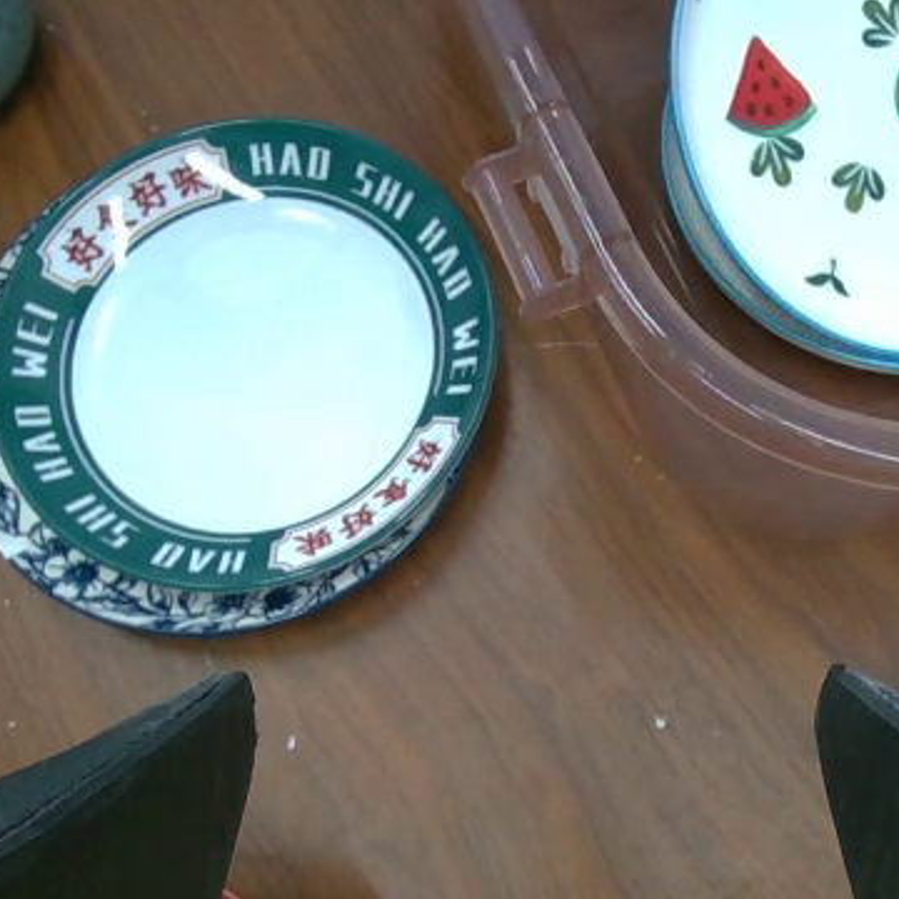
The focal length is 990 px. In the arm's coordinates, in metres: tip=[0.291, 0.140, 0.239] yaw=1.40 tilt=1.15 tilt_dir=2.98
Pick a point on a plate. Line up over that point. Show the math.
Plate: at (240, 365)
Spot straight below the gripper: (553, 786)
Offset right in the image: about -0.126 m
Offset up in the image: about 0.165 m
Image right, in the arm's axes = (cos(yaw), sin(yaw)) = (cos(1.40), sin(1.40)) = (0.170, 0.985)
Image up, in the arm's axes = (-sin(yaw), cos(yaw)) = (-0.985, 0.170)
Move = offset right * image right + offset up * image up = -0.126 * (0.170, 0.985) + 0.165 * (-0.985, 0.170) = (-0.184, -0.096) m
Goal = tip + move = (0.291, 0.140) + (-0.184, -0.096) = (0.107, 0.044) m
Length of the move = sqrt((-0.184)^2 + (-0.096)^2) = 0.208 m
Already lined up (within 0.02 m)? 0.208 >= 0.02, so no
